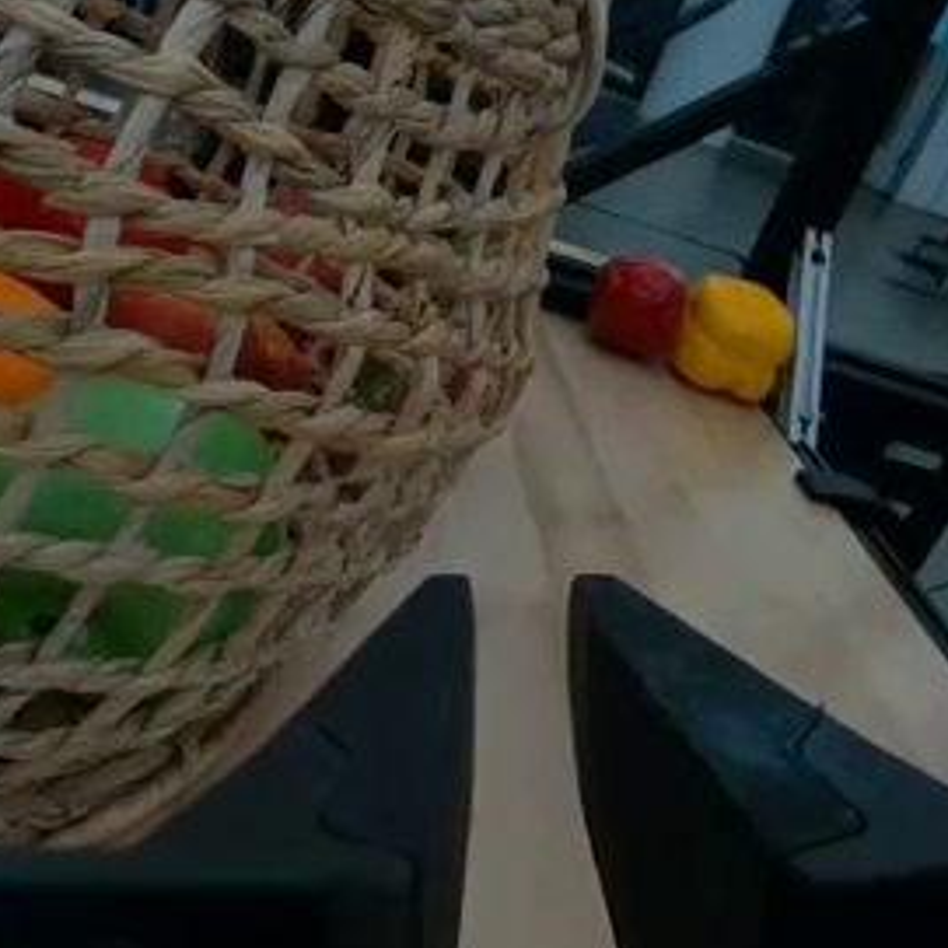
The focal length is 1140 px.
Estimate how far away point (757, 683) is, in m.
0.082
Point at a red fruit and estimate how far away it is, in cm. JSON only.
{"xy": [638, 306], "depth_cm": 69.8}
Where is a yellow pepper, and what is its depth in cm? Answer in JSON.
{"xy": [739, 334], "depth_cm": 69.3}
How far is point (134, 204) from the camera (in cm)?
19.5
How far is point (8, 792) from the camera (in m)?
0.243
